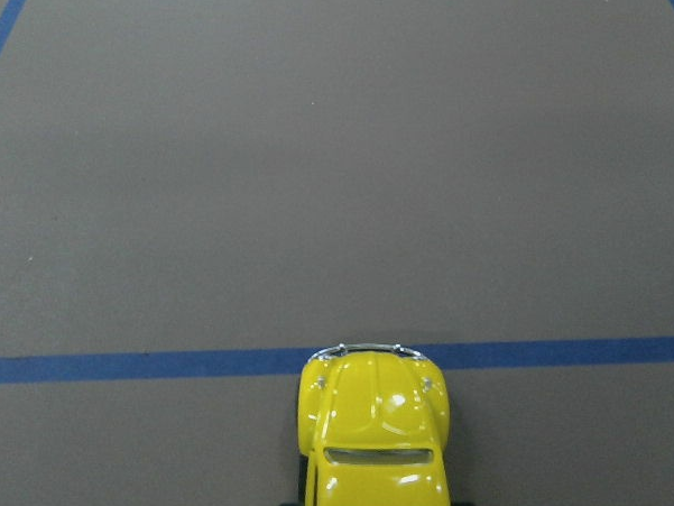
What is the true 3D distance from pixel x=601, y=139 to pixel x=563, y=239 in centimetres? Digits only.
Answer:
6.3
Report the depth value at pixel x=601, y=139. (in centimetres) Digits only.
Answer:
25.1
please estimate depth for pixel x=93, y=199
(in centimetres) Digits only.
Answer:
25.4
Is pixel x=218, y=387 less than 10 centimetres from the camera?
Answer:
No
Which is closer to the camera if you compare pixel x=379, y=337 and pixel x=644, y=118?
Answer:
pixel x=379, y=337
